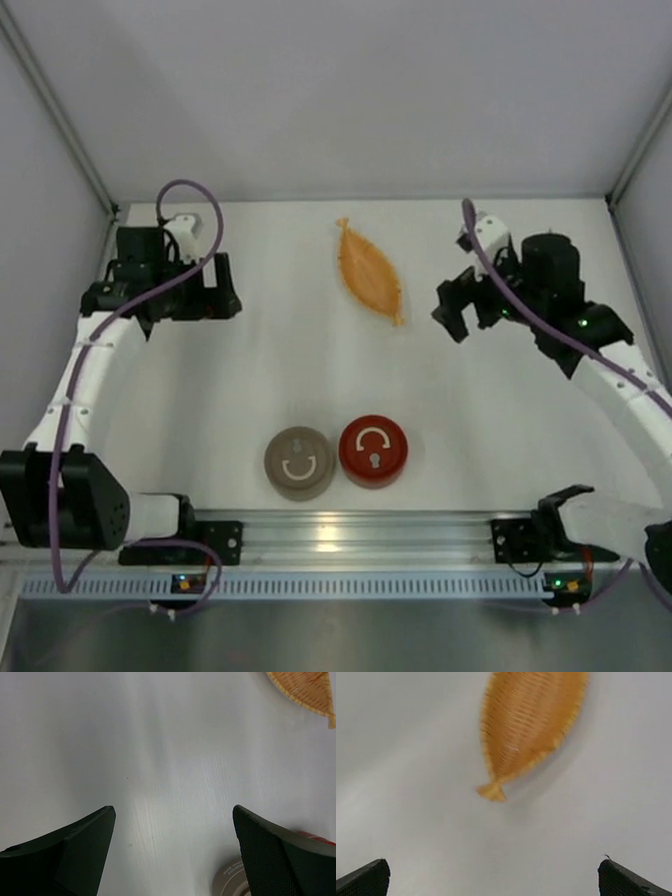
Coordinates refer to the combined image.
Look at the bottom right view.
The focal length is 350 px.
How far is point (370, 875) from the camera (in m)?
0.128
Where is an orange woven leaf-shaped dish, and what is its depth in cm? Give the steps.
Location: (538, 699)
Edges: (489, 681), (576, 718)
Apparent span = √((576 - 489)² + (718 - 681)²) = 95 px
Actual span ≈ 11.0 cm
Depth = focal length · actual span / apparent span = 350 · 11.0 / 95 = 40.5 cm
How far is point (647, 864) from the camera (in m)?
0.380
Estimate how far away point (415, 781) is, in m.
0.389
